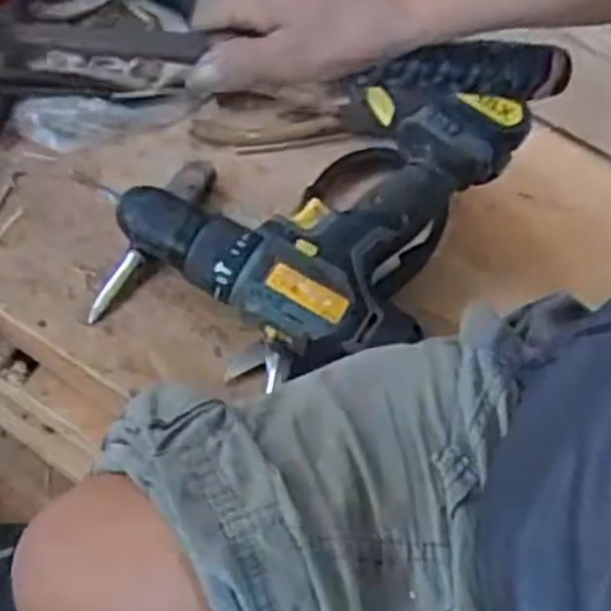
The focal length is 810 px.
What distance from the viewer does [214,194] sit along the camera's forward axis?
1.977ft

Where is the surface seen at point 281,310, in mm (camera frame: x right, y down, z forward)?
(-16, 4, 508)

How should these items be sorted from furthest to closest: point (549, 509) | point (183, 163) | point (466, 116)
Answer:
point (183, 163)
point (466, 116)
point (549, 509)

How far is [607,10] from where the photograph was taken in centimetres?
40.0

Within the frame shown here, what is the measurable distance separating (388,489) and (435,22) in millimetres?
219

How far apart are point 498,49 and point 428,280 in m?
0.21

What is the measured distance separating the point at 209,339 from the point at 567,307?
22.4cm

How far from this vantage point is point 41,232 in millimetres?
568

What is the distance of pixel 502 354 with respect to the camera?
43.4 cm

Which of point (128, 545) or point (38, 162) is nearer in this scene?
point (128, 545)

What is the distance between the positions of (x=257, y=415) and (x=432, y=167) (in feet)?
0.71

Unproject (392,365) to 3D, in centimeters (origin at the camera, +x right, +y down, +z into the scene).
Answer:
(4.8, 3.4, 46.4)

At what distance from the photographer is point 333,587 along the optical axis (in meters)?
0.38

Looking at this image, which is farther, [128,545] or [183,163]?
[183,163]

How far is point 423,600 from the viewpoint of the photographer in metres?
0.39

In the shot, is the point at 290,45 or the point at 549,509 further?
the point at 290,45

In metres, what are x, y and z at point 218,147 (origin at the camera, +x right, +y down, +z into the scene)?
(-0.067, -0.118, 0.620)

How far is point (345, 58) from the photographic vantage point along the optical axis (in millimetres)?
399

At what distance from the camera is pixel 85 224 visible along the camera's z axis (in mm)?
581

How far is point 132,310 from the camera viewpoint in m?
0.55

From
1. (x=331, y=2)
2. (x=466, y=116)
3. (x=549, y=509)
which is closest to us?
(x=549, y=509)

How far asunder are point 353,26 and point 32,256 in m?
0.29
